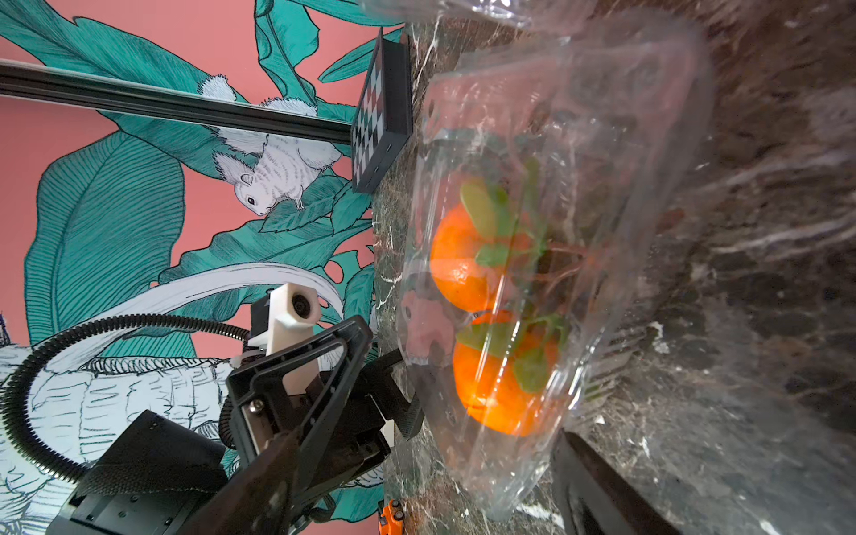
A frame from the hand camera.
You point straight at the black-and-white chessboard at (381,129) after moving 6 cm left and 7 cm up.
The gripper's remaining advance to be level with the black-and-white chessboard is 36 cm.
